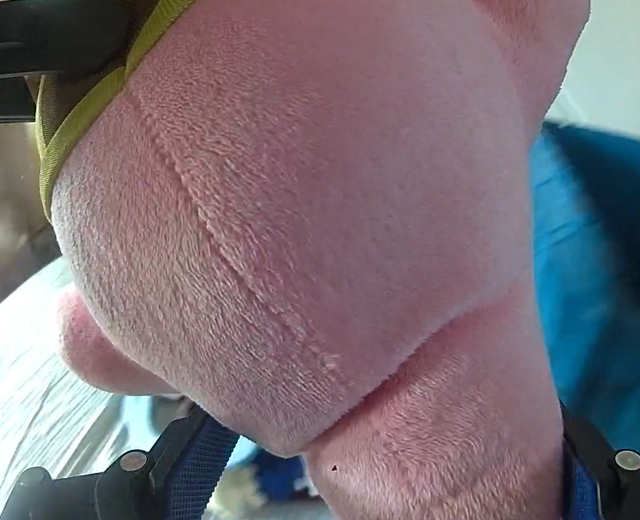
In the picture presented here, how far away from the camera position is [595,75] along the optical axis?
0.633 meters

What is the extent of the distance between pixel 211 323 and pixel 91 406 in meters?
0.568

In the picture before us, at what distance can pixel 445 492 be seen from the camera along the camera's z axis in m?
0.068

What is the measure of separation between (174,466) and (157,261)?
4.8cm

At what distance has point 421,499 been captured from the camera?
0.069 meters

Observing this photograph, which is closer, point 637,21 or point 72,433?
point 72,433

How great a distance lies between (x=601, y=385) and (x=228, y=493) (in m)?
0.343

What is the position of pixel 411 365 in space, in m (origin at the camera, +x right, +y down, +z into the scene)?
(0.018, 0.021, 0.075)

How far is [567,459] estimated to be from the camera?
7.3cm

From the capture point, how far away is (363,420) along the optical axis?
0.076 metres

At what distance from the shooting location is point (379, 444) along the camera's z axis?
0.073 metres

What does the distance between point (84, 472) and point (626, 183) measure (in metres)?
0.948

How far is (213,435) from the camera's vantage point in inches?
3.76

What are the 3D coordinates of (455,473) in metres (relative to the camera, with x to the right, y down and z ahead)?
(0.026, 0.044, 0.068)

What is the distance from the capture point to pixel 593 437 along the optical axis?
0.074m

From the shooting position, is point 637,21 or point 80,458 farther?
point 637,21

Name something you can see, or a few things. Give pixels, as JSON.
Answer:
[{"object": "striped bed", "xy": [36, 345]}]

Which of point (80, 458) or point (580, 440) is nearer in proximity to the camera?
point (580, 440)
